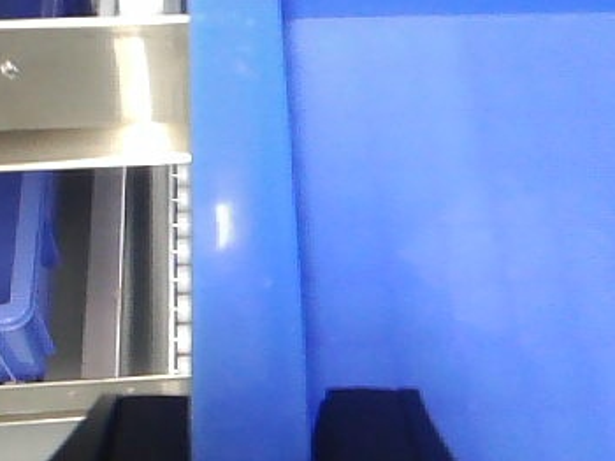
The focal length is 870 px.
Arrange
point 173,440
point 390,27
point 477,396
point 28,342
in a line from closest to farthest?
point 173,440, point 477,396, point 390,27, point 28,342

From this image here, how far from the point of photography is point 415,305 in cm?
28.8

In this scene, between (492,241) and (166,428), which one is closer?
(166,428)

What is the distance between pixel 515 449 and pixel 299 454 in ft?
0.616

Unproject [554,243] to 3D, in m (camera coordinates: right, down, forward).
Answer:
(0.085, 0.004, 0.308)

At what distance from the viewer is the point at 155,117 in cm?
42.5

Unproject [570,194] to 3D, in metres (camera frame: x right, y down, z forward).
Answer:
(0.092, -0.013, 0.315)

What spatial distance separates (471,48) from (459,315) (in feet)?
0.351

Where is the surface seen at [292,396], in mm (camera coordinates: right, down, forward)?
(-2, 20, 107)

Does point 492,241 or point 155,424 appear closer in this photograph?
point 155,424

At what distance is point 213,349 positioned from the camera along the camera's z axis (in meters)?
0.110

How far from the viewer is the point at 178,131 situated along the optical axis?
435mm

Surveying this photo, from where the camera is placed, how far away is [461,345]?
0.932 ft

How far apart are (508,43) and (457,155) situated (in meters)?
0.052

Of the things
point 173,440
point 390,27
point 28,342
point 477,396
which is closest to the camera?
point 173,440

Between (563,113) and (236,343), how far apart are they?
24.3 cm

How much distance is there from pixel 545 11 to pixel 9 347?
0.602m

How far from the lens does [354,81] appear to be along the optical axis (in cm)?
32.7

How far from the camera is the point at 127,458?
0.098 metres

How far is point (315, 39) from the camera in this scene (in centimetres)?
33.0

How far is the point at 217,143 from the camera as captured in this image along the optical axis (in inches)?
4.80

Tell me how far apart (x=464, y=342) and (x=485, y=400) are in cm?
1.9
